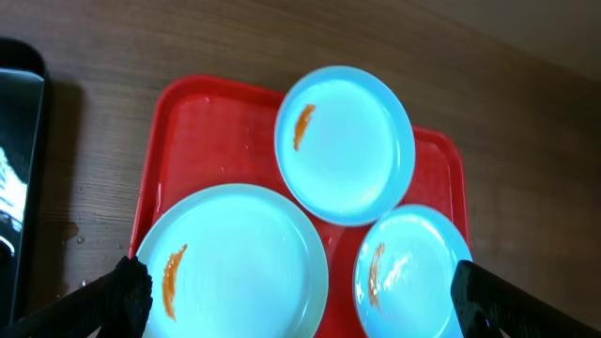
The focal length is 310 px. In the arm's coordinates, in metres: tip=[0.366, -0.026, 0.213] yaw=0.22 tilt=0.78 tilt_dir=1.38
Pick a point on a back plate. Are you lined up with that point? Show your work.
Back plate: pixel (345, 143)
Going straight down, the gripper lands at: (214, 254)
Gap right in the image ~ 0.143 m
Gap up in the image ~ 0.130 m
Image right, in the arm's axes = (cos(yaw), sin(yaw)) = (cos(0.22), sin(0.22)) = (0.976, 0.218)
Image up, in the arm's axes = (-sin(yaw), cos(yaw)) = (-0.218, 0.976)
Move = gap right * image right + gap up * image up = 0.143 * (0.976, 0.218) + 0.130 * (-0.218, 0.976) = (0.111, 0.158) m
Goal = tip + move = (0.366, -0.026) + (0.111, 0.158) = (0.477, 0.132) m
Distance to move = sqrt(0.111**2 + 0.158**2) = 0.193 m
Lined up (within 0.02 m)? 0.193 >= 0.02, so no
